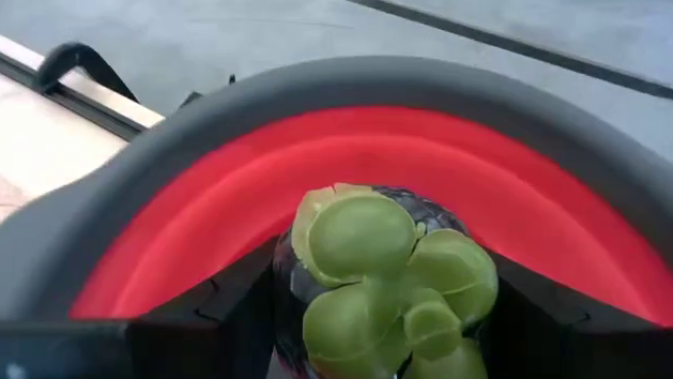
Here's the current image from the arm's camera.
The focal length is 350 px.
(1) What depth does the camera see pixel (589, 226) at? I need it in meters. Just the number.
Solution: 0.113
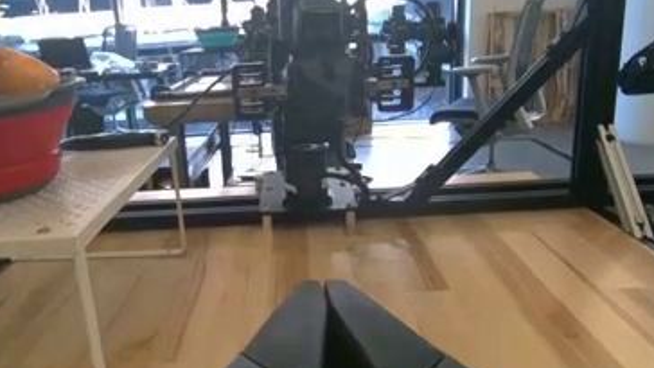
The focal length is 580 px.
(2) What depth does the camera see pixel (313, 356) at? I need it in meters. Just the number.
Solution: 0.072
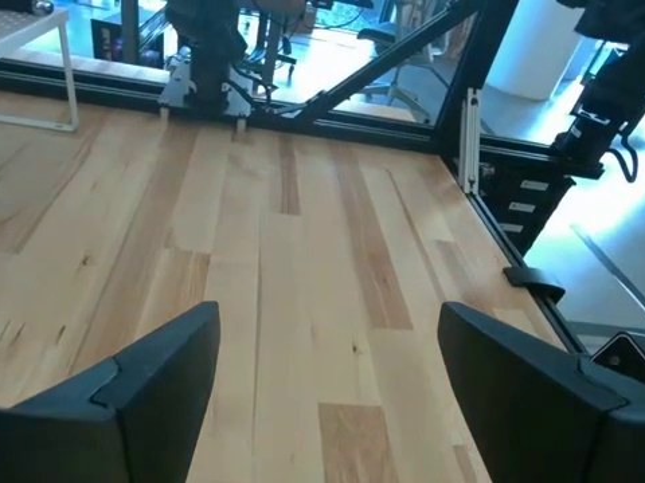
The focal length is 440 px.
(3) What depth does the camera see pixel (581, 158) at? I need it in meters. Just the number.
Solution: 0.718
